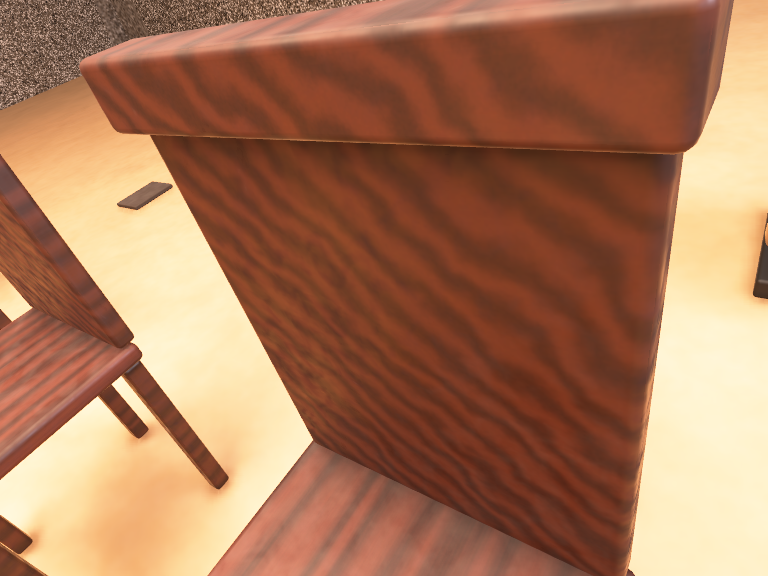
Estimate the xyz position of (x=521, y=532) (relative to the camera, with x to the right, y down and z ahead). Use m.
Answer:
(0.140, 0.250, 0.521)

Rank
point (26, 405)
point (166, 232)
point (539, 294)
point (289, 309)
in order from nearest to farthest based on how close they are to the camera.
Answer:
point (539, 294)
point (289, 309)
point (26, 405)
point (166, 232)

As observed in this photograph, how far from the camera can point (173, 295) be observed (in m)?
2.028

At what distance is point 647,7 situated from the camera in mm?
171

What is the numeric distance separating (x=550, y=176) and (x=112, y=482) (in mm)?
1487

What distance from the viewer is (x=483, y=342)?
361 millimetres

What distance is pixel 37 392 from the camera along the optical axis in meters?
0.945

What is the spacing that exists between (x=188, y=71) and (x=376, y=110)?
5.54 inches

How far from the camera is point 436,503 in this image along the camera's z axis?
598mm

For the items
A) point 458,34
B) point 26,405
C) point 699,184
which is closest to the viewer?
point 458,34

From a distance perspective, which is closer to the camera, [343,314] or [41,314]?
[343,314]

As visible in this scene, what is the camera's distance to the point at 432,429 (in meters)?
0.486

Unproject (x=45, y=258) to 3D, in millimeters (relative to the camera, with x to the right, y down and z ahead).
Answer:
(-568, -49, 856)

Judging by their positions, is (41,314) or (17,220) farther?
(41,314)

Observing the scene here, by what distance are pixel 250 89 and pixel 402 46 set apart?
11.2cm

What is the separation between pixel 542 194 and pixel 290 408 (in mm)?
1265

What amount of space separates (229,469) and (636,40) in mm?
1343

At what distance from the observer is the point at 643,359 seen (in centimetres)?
29.6

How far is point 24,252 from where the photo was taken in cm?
90.7

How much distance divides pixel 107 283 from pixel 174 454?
1.165 metres

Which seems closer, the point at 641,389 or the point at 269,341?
the point at 641,389

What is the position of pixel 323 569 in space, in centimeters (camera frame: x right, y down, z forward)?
(-6.7, 31.4, 56.9)

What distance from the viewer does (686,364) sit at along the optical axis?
122.8 cm
